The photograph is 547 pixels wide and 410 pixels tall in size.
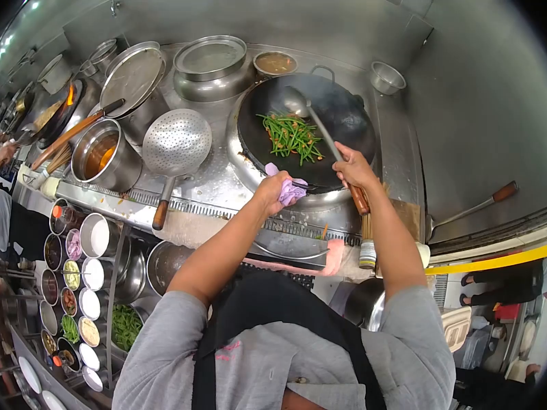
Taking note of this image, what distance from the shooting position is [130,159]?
59.2 cm

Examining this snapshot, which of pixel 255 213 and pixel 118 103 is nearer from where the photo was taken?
pixel 255 213

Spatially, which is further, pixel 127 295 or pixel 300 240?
pixel 127 295

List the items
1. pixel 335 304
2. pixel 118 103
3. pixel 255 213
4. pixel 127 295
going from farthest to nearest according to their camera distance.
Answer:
pixel 335 304 → pixel 127 295 → pixel 118 103 → pixel 255 213

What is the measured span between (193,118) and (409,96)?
3.202 ft

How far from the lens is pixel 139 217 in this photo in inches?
23.20

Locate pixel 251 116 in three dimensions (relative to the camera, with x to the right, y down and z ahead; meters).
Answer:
(-0.066, -0.279, 0.620)

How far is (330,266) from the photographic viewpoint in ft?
1.924

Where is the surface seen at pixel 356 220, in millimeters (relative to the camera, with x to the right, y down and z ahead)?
(297, 54, 707)

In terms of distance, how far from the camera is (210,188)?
26.98 inches

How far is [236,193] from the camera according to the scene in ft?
2.270

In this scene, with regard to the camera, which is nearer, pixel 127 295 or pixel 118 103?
pixel 118 103

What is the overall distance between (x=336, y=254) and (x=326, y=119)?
48.2cm

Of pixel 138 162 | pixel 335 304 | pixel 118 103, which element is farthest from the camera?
pixel 335 304

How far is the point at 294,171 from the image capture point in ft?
2.033

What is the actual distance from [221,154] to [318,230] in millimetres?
426

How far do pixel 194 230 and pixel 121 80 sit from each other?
0.647 metres

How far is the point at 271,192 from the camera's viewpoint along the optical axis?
0.447 meters

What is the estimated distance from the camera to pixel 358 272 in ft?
1.962

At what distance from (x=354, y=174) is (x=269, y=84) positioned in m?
0.449

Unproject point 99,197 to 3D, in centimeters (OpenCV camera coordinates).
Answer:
(-64.6, -3.2, 58.2)

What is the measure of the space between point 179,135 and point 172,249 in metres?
0.484

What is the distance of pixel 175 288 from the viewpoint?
12.41 inches
